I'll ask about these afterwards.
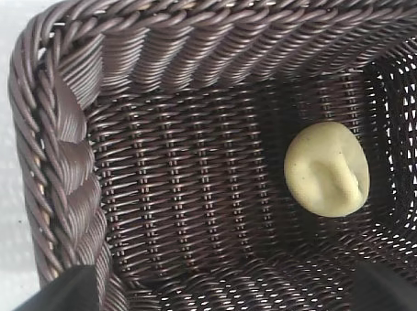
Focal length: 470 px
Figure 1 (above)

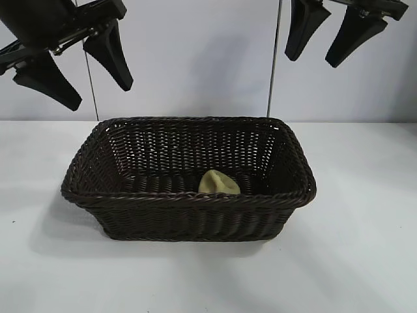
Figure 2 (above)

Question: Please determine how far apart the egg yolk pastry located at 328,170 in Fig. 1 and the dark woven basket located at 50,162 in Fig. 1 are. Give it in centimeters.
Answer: 18.9

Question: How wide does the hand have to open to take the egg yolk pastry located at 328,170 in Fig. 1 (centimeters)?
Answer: 5.6

